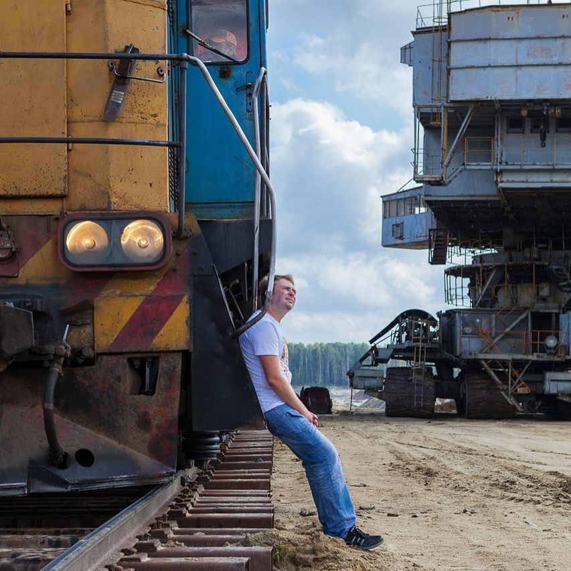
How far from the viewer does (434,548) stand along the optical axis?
5.41m

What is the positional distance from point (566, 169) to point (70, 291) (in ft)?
76.5

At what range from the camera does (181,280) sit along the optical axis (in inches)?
193

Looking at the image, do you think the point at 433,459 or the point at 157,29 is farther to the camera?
the point at 433,459

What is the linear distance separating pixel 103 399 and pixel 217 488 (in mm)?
1395

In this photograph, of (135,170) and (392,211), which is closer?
(135,170)

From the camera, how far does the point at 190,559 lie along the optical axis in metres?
3.53

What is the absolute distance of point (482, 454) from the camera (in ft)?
41.6

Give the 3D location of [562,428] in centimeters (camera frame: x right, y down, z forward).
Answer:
(639, 330, 2130)

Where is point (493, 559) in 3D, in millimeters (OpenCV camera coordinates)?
(1145, 1505, 5078)

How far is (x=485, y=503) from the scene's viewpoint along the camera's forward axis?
24.5 feet

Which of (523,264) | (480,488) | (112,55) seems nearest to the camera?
(112,55)

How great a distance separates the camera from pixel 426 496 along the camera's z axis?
26.2 feet

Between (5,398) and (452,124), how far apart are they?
24799mm

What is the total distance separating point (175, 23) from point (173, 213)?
72.4 inches

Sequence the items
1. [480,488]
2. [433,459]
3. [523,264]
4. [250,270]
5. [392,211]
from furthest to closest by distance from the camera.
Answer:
1. [392,211]
2. [523,264]
3. [433,459]
4. [480,488]
5. [250,270]

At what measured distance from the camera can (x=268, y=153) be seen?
7273 mm

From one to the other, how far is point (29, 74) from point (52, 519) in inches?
97.3

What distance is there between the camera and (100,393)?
15.9ft

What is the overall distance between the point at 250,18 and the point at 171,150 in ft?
4.75

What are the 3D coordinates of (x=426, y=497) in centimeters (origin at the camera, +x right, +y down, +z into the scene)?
(120, 181, 788)

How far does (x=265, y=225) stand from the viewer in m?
5.34
